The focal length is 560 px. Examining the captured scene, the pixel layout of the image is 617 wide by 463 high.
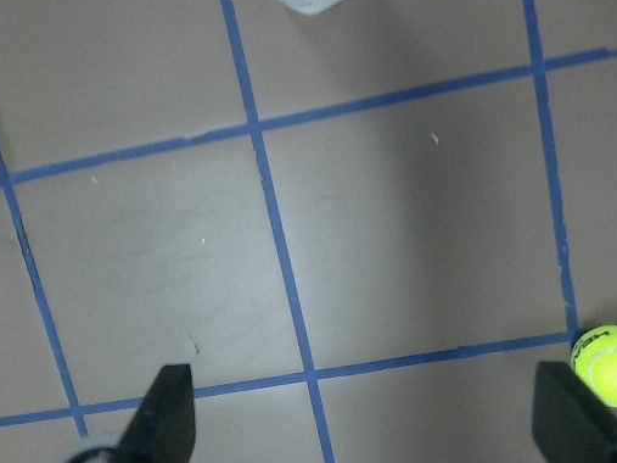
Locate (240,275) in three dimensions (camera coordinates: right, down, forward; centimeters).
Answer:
(-6.2, 4.0, 51.4)

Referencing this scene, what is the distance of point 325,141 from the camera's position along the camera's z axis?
48.8 cm

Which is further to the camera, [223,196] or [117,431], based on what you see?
[117,431]

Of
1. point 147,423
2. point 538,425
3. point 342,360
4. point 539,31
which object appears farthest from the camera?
point 342,360

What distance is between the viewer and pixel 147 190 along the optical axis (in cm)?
51.2

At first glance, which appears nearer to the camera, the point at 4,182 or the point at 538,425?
the point at 538,425

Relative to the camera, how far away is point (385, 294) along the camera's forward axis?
501mm

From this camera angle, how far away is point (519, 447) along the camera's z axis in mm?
507

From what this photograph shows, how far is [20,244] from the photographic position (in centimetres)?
53.4

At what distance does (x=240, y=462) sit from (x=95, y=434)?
0.146 m

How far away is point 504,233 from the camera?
48.2 centimetres

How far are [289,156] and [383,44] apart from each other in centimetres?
12.2

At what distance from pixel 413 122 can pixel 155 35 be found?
0.234 metres

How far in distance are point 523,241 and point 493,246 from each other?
0.084 feet

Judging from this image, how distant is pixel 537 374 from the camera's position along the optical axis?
0.444 ft

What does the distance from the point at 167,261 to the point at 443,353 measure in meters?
0.264

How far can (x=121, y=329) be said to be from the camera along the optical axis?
535 mm

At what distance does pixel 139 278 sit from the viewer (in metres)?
0.525

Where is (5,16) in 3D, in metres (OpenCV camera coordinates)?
(-0.267, -0.189, 0.502)

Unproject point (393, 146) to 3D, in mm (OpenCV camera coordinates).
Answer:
(73, -72, 482)

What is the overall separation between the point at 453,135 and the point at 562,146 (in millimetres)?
90

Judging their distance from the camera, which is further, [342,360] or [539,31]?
[342,360]

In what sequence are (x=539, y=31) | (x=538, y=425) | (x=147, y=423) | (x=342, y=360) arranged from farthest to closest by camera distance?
(x=342, y=360) > (x=539, y=31) > (x=538, y=425) > (x=147, y=423)
